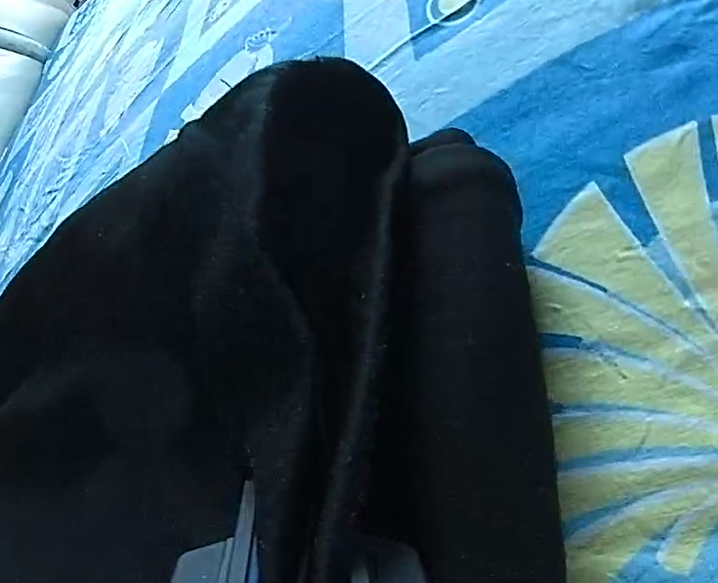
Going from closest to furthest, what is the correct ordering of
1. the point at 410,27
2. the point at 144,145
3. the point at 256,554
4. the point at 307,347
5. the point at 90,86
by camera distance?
the point at 256,554, the point at 307,347, the point at 410,27, the point at 144,145, the point at 90,86

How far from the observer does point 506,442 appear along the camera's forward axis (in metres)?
0.115

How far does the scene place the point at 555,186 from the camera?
161mm

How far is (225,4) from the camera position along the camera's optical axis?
1.556ft

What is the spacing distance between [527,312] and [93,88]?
830 millimetres

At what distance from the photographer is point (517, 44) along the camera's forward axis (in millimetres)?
194

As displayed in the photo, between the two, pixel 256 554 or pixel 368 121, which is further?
pixel 368 121

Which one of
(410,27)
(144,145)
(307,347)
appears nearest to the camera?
(307,347)

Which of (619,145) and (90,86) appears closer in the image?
(619,145)

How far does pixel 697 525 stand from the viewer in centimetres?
10.0

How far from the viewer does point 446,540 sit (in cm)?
10.8

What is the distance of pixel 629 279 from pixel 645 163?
3.3 cm

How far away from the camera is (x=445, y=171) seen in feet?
0.468

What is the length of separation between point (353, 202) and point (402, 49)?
0.441ft

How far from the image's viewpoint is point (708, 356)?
0.113m

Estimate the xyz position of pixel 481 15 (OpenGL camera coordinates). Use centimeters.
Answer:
(5.0, 10.9, -21.5)

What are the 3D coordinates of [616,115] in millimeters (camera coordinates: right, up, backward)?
(73, 51, -154)

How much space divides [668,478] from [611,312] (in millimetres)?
42

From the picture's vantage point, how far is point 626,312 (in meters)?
0.131

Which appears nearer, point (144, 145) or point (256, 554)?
point (256, 554)

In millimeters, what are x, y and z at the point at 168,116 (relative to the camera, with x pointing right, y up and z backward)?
(-145, 139, -436)

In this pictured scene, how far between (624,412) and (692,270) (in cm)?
3.6

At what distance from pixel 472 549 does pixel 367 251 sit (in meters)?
0.067
